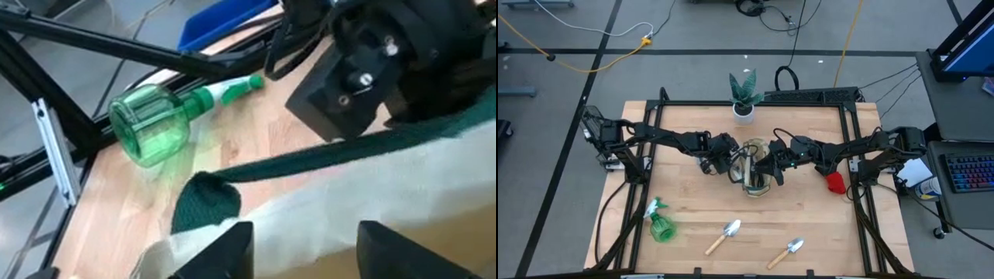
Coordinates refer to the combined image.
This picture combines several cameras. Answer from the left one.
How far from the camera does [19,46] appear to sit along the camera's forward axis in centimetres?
55.7

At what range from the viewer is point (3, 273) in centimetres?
236.9

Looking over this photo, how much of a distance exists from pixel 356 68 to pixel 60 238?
0.436 metres

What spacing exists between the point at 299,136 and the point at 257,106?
97mm

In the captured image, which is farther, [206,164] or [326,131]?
[206,164]

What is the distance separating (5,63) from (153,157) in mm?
237

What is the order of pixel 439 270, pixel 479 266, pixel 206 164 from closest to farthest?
pixel 439 270 → pixel 479 266 → pixel 206 164

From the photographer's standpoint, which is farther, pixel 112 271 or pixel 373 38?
pixel 112 271

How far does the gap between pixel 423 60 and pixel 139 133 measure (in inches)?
13.22

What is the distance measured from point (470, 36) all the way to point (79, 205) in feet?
1.600

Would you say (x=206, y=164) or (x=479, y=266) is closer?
(x=479, y=266)

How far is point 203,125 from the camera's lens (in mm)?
531

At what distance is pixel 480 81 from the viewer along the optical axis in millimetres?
186

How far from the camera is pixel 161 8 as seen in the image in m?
4.148

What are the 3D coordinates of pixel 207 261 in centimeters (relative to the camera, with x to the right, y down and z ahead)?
(-0.7, 2.3, 8.0)

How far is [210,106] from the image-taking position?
53.1cm

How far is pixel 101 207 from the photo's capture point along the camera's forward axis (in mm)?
513

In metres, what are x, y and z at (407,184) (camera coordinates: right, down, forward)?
(0.055, 0.015, 0.146)

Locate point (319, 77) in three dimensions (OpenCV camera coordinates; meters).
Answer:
(0.036, -0.030, 0.214)

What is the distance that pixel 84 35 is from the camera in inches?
21.10

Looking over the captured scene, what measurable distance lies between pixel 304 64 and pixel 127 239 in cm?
27.8

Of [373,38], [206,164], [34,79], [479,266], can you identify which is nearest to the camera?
[479,266]

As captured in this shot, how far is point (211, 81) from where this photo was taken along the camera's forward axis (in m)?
0.565
